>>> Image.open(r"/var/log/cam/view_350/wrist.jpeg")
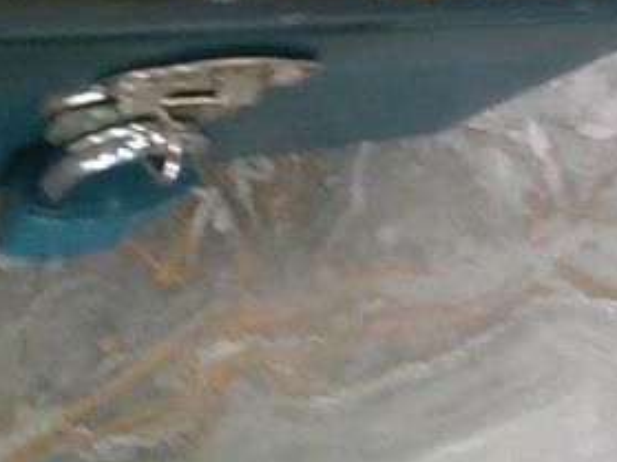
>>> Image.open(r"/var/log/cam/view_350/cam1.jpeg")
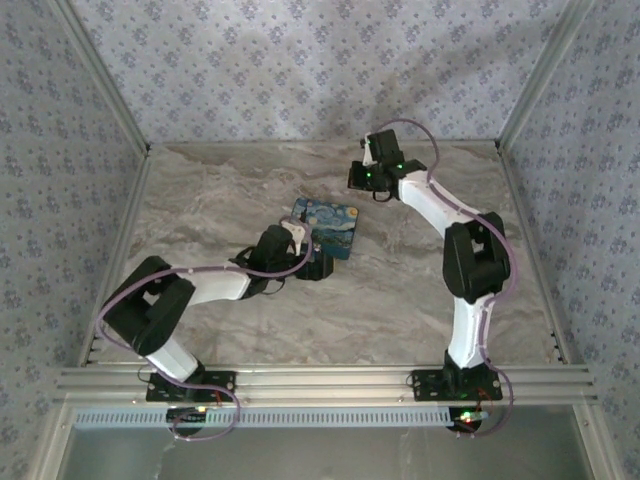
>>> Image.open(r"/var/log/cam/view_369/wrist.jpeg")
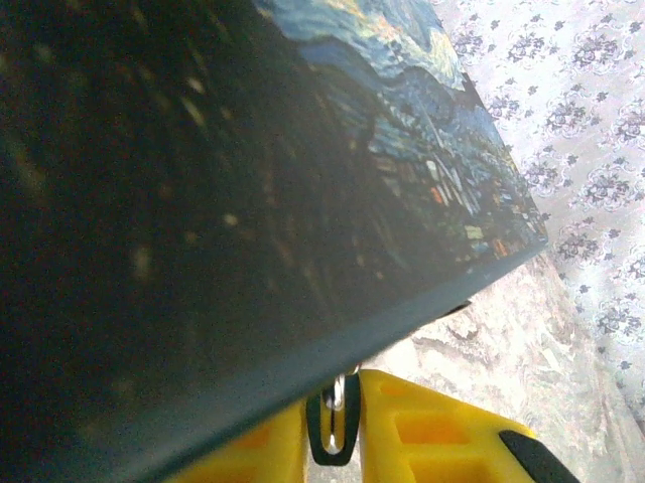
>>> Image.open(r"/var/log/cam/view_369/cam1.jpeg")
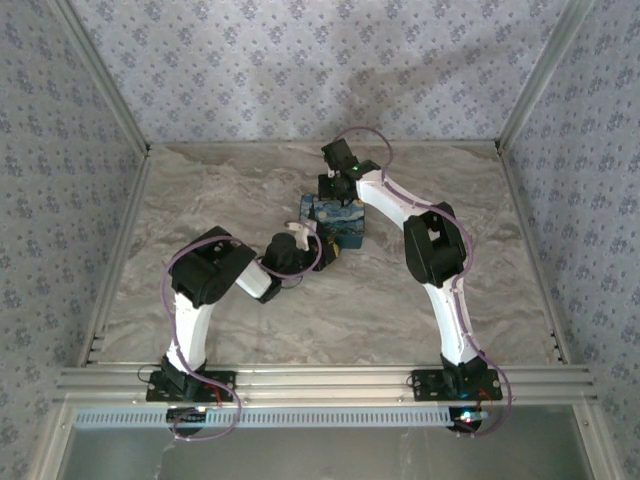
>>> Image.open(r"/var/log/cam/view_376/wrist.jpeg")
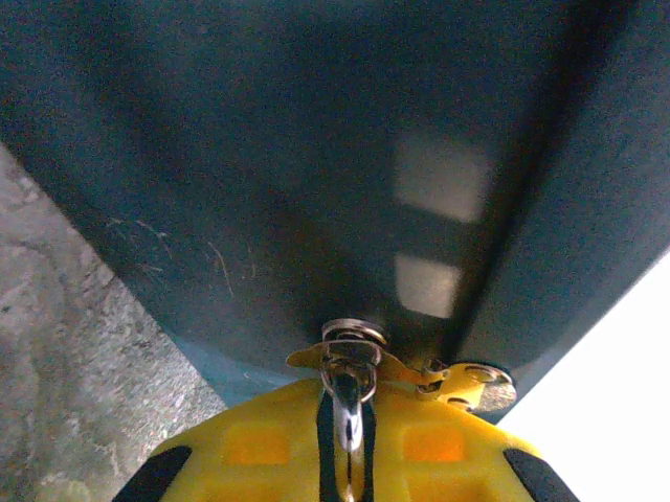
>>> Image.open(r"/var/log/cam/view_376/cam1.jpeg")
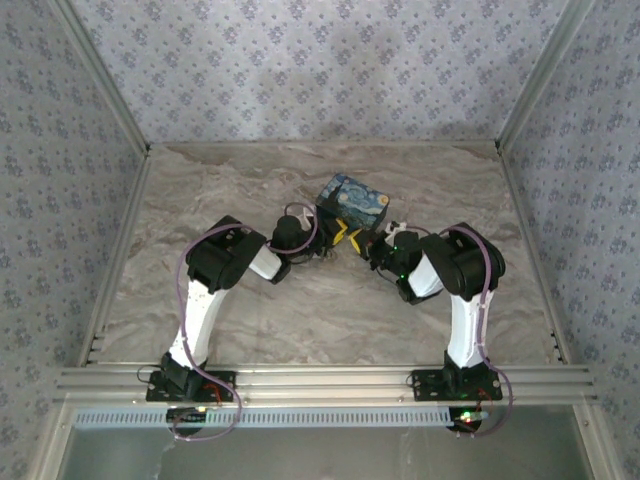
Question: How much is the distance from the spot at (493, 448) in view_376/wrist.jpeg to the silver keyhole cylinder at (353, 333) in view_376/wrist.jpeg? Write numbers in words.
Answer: three centimetres

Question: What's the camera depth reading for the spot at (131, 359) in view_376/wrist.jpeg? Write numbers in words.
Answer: eight centimetres

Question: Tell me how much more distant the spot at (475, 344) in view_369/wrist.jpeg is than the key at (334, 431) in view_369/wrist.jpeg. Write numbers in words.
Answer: fifteen centimetres

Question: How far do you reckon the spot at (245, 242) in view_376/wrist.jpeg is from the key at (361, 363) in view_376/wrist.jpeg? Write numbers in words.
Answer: three centimetres

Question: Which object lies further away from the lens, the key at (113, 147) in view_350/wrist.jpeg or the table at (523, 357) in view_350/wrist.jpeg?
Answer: the table

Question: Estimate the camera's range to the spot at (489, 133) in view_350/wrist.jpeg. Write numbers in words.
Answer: eighteen centimetres

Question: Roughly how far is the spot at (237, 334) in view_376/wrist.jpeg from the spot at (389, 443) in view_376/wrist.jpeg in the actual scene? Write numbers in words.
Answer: four centimetres

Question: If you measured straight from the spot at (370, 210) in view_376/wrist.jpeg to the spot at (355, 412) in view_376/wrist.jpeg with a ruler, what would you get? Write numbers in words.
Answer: three centimetres

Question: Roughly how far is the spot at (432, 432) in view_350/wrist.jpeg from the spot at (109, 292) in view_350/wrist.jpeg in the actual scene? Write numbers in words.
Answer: six centimetres

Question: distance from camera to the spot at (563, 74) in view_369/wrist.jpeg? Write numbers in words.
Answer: fifty-five centimetres

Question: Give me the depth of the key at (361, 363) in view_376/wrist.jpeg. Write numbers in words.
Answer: seven centimetres

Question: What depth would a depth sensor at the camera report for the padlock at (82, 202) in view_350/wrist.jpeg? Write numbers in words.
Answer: twelve centimetres

